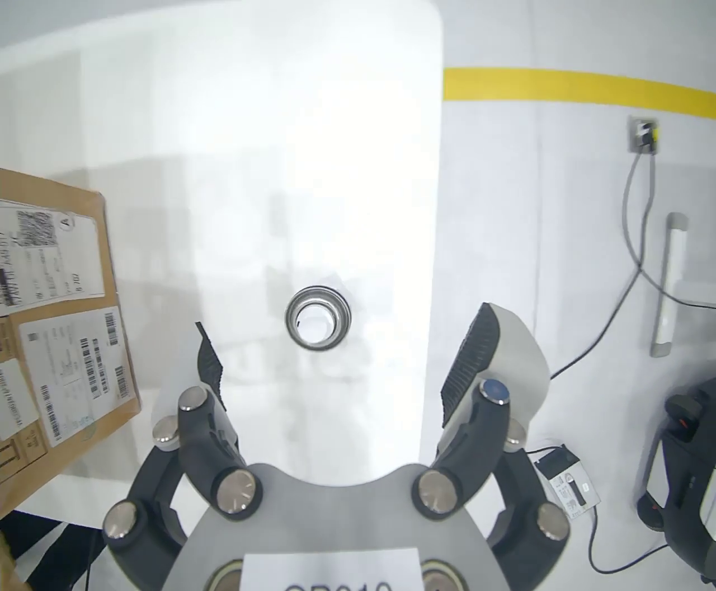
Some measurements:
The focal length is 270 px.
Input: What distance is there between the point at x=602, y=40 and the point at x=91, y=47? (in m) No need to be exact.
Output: about 1.35 m
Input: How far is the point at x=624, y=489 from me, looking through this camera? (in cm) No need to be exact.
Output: about 93 cm
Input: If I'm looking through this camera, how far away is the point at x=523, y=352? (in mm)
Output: about 80 mm
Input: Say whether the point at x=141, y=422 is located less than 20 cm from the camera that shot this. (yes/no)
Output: no
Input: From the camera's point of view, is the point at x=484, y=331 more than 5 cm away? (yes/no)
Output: yes
